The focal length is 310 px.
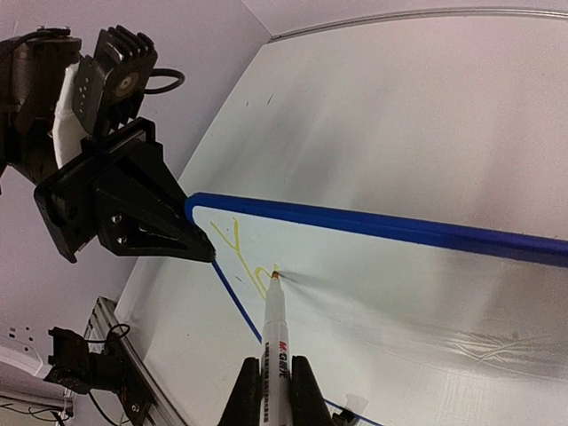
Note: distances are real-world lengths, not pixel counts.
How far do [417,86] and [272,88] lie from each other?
287 mm

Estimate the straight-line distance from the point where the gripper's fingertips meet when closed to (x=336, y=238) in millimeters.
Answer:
47

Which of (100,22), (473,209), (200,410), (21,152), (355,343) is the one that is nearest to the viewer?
(355,343)

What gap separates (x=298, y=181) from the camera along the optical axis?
0.403 metres

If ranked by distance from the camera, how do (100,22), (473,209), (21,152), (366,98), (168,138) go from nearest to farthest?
1. (21,152)
2. (473,209)
3. (366,98)
4. (100,22)
5. (168,138)

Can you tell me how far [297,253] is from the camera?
12.2cm

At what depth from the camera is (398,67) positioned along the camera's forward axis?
38.0 cm

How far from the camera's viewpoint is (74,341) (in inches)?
14.36

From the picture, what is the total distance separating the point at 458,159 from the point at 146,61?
0.295m

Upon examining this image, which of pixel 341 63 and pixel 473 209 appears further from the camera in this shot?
pixel 341 63

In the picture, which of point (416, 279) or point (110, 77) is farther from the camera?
point (110, 77)

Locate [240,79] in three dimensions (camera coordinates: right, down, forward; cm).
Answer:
(-8.4, -30.9, 65.2)

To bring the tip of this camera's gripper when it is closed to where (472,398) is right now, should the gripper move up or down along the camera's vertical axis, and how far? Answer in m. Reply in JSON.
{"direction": "down", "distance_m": 0.099}

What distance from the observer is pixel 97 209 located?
6.45 inches

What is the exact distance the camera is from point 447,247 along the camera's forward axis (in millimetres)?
74

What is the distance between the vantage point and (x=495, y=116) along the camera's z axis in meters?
0.265

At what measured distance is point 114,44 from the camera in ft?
0.350

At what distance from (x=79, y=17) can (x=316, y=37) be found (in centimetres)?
46.8

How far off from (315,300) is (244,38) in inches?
27.68

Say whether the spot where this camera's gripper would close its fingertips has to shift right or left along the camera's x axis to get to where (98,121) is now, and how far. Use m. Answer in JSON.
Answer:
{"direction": "left", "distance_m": 0.091}

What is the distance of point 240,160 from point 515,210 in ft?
1.335

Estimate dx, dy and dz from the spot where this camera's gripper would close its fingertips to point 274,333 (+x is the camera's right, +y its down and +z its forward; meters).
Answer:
(-0.003, -0.008, 0.010)

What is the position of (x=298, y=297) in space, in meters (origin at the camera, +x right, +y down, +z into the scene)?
(0.010, 0.041, 0.146)

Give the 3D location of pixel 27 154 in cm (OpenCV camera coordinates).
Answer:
(-19.1, -4.5, 17.6)

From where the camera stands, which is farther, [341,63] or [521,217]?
[341,63]

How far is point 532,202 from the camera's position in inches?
8.41

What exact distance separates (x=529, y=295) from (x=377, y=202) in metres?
0.260
